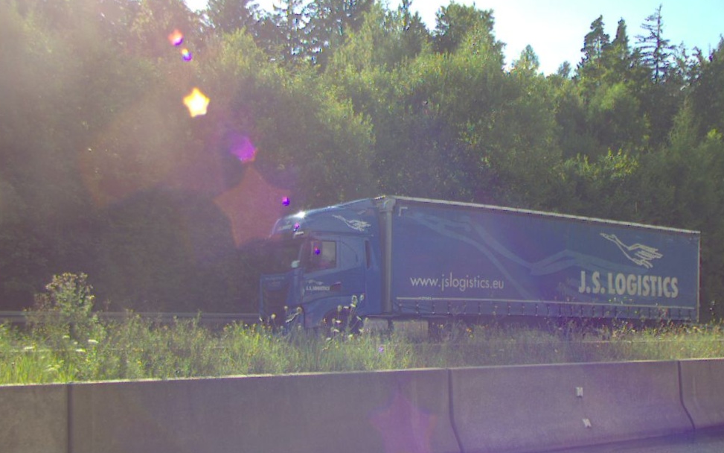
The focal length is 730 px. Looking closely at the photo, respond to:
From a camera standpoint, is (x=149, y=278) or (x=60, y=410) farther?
(x=149, y=278)

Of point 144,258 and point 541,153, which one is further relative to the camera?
point 541,153

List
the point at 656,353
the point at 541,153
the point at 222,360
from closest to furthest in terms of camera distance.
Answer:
the point at 222,360 < the point at 656,353 < the point at 541,153

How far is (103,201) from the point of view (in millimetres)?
26303

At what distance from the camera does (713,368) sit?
9213 mm

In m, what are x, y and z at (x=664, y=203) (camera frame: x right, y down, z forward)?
(18.15, -1.27, 44.68)

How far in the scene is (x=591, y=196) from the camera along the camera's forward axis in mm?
44453

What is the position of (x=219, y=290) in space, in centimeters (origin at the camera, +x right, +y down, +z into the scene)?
(-578, 251, 2941)

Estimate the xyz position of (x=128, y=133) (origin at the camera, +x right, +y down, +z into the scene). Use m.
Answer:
(-9.44, -3.54, 29.84)

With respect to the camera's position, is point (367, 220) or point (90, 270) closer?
point (367, 220)

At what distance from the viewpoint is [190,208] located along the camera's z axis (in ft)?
92.6

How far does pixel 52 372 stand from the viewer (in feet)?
18.3

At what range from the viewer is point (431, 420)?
6.87 meters

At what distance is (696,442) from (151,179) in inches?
924

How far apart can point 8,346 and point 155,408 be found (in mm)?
1674

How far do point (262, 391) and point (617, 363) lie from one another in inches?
175

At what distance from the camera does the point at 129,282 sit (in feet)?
88.7

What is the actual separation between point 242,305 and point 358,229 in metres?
11.0

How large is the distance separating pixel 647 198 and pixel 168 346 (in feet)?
137

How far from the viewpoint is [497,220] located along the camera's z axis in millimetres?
22249

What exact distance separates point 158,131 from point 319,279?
1078 centimetres

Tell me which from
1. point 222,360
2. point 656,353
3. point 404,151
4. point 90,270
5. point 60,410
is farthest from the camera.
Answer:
point 404,151

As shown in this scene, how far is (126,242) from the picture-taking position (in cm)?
2641
